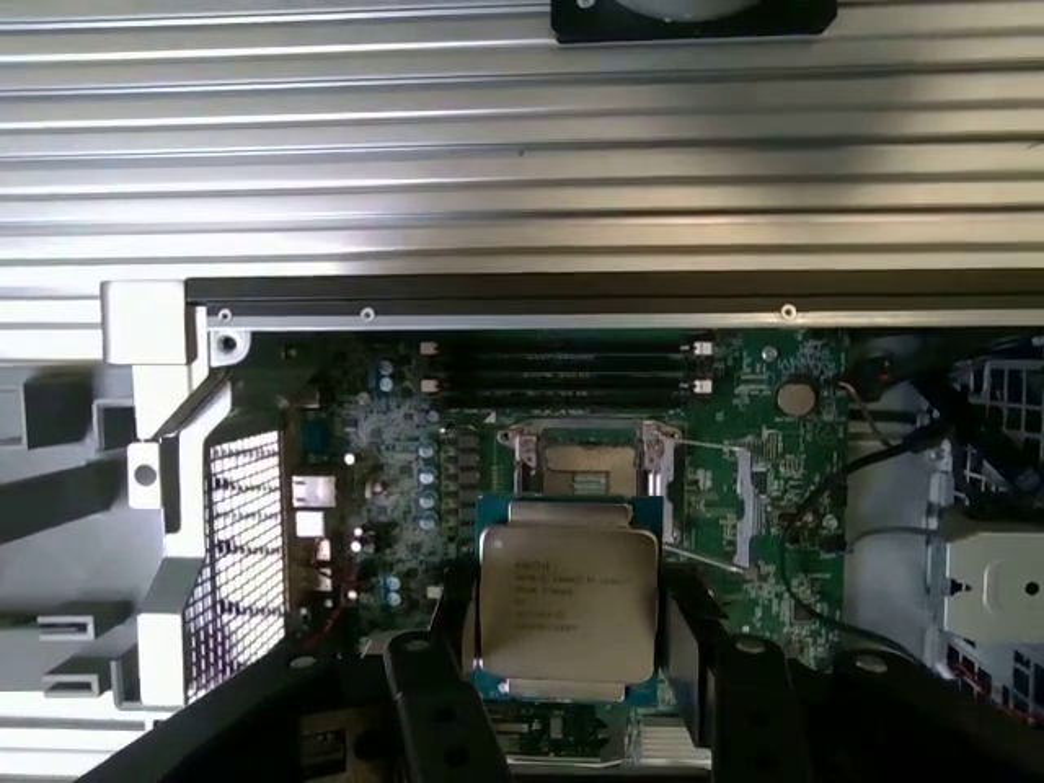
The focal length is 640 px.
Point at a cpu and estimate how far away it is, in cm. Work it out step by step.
Position in the image: (566, 606)
Endpoints: (565, 700), (570, 498)
Size in pixels = √((570 - 565)² + (700 - 498)²) = 202 px
Physical size ≈ 4.5 cm
Distance = focal length · physical size / size in pixels = 640 · 4.5 / 202 = 14.3 cm
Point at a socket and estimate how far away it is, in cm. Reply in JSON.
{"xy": [586, 470], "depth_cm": 36.4}
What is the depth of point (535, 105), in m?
0.381
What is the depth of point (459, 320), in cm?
21.5
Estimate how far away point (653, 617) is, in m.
0.140
